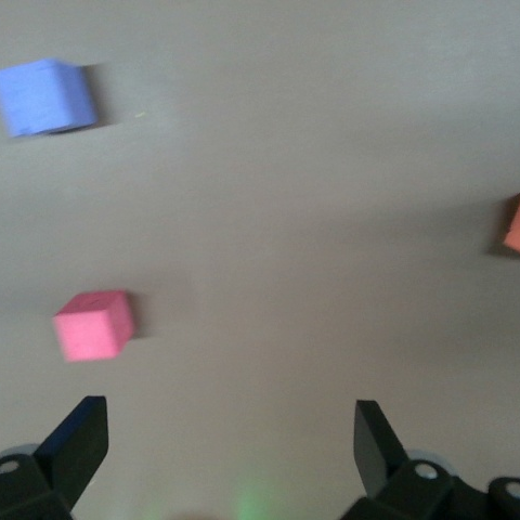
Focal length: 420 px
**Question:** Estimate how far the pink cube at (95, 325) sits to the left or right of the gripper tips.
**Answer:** Estimate: 6.7in left.

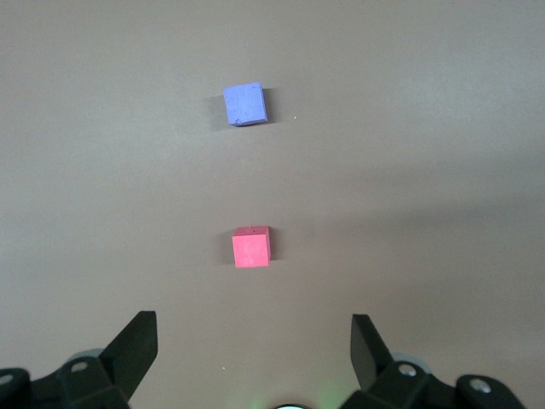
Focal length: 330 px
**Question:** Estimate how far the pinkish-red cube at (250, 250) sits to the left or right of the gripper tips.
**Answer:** Estimate: 1.3in left.

